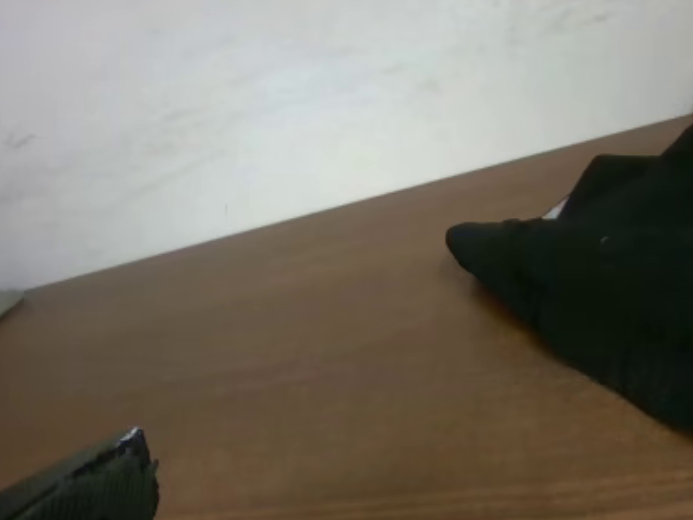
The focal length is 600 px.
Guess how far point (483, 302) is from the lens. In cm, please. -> ~42.3 centimetres.
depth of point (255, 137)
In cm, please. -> ~65.5 centimetres.
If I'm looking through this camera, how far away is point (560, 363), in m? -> ~0.342 metres.
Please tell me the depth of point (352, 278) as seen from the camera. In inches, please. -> ~20.9 inches.
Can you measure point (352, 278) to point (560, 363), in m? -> ~0.227 metres.
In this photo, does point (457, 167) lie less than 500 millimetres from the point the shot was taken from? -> No.
